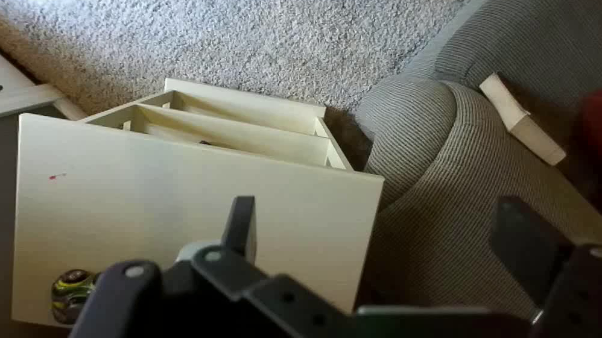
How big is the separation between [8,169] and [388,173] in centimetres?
73.5

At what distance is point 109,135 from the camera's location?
496mm

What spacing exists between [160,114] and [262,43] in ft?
1.439

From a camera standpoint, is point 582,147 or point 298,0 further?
point 298,0

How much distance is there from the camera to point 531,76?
818 mm

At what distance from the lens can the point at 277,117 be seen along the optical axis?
1.150m

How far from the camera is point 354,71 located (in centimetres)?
122.3

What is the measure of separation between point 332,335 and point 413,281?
1.953ft

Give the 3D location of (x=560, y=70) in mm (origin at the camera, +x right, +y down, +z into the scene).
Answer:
(474, -181, 816)

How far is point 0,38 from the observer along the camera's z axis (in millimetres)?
1202

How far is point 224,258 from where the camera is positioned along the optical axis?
11.5cm

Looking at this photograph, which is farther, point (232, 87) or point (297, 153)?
point (232, 87)

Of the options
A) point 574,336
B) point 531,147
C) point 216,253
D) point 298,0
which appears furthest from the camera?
point 298,0

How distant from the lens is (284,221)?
1.730ft

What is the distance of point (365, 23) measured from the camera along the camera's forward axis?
1191mm

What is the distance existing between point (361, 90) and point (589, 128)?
565 mm

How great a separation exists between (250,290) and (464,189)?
0.573 meters

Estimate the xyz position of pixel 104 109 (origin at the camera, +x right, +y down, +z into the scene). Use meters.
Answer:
(-0.564, -0.170, 1.257)

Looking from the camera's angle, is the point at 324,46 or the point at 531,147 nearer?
the point at 531,147

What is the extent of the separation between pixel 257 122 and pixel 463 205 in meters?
0.664

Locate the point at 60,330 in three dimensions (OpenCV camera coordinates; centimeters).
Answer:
(-34.0, 22.8, 62.0)

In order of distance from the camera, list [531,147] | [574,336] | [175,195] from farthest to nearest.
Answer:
1. [531,147]
2. [175,195]
3. [574,336]

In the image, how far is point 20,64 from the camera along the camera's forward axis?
4.009ft
